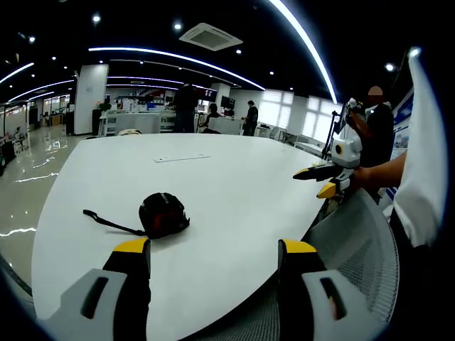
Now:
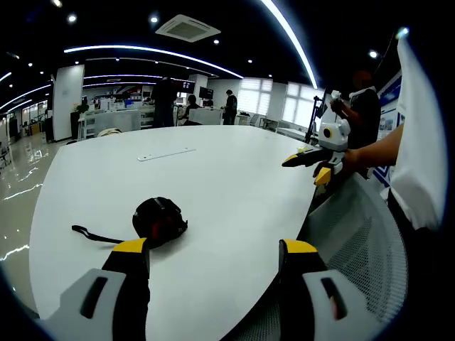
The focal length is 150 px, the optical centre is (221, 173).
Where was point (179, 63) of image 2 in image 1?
[202, 71]
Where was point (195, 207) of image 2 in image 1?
[201, 208]
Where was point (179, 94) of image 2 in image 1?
[201, 101]
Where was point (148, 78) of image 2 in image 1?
[171, 83]
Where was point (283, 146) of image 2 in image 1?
[298, 160]
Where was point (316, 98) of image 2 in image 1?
[334, 113]
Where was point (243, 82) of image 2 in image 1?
[265, 94]
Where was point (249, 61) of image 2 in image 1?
[271, 73]
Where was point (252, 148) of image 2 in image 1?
[267, 160]
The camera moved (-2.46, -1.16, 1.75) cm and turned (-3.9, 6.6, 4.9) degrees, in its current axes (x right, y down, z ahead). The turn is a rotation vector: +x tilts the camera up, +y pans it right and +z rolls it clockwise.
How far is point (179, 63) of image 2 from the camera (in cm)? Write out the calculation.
In image 1: (202, 71)
Lens distortion: too large to triangulate
Estimated depth: about 474.7 cm
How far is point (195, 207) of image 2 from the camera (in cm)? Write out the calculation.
In image 1: (201, 208)
Lens distortion: small
Corrected for the turn = (201, 208) rotated by (3.9, -6.6, -4.9) degrees = (186, 200)
Parallax in x = 186 - 195 = -9 px, too small to triangulate
Estimated depth: about 35.5 cm
